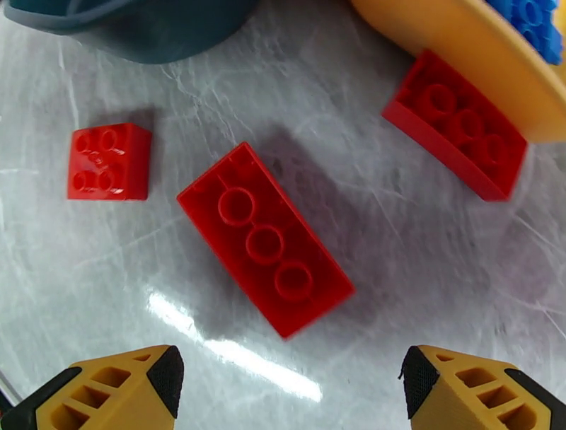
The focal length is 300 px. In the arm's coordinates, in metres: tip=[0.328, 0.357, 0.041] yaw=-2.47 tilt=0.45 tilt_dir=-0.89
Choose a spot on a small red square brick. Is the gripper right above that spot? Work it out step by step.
Small red square brick: at (110, 162)
Where the gripper would land: (296, 326)
Gap right in the picture ~ -0.075 m
Gap up in the picture ~ 0.071 m
Picture right, in the arm's axes = (cos(yaw), sin(yaw)) = (cos(-2.47), sin(-2.47)) = (-0.783, -0.622)
Picture up, in the arm's axes = (-sin(yaw), cos(yaw)) = (0.622, -0.783)
Move = gap right * picture right + gap up * picture up = -0.075 * (-0.783, -0.622) + 0.071 * (0.622, -0.783) = (0.103, -0.009) m
New position = tip + move = (0.328, 0.357) + (0.103, -0.009) = (0.431, 0.348) m
Length of the move = sqrt(0.103**2 + (-0.009)**2) = 0.103 m
Lined up (within 0.02 m)? 0.103 >= 0.02, so no
